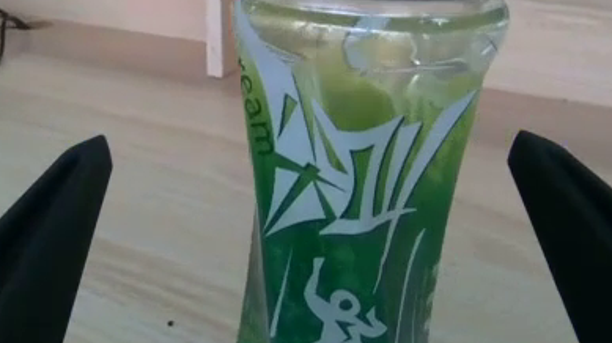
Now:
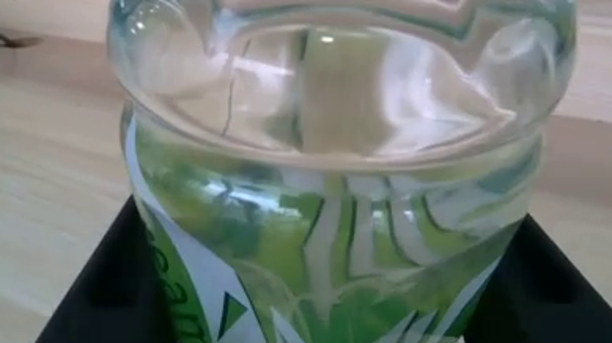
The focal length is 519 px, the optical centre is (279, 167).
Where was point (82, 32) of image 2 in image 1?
[90, 17]
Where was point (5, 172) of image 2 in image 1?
[33, 126]
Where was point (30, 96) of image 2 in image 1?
[48, 68]
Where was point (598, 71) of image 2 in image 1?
[563, 53]
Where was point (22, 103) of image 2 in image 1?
[41, 73]
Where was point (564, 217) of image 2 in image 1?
hidden
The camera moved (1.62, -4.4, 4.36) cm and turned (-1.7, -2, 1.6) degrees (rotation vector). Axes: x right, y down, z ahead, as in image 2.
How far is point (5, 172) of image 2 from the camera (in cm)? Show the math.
Match in image 1: (33, 126)
Lens distortion: small
Corrected for the turn = (33, 126) rotated by (1.7, 2, -1.6) degrees = (53, 118)
Shift in y = 118 - 172 = -54 px
Pixels from centre = 118 - 167 = -49 px
Depth = (focal length · move down - pixels from centre · move ahead) / shift = (519 · (-4.4) - (-49) · 4.36) / (-54) = (-2283.6 - (-213.64)) / (-54) = -2069.96 / (-54) = 38.3 cm
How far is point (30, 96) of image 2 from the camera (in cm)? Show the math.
Match in image 1: (48, 68)
Lens distortion: small
Corrected for the turn = (48, 68) rotated by (1.7, 2, -1.6) degrees = (65, 60)
Shift in y = 60 - 96 = -36 px
Pixels from centre = 60 - 167 = -107 px
Depth = (focal length · move down - pixels from centre · move ahead) / shift = (519 · (-4.4) - (-107) · 4.36) / (-36) = (-2283.6 - (-466.52)) / (-36) = -1817.08 / (-36) = 50.5 cm
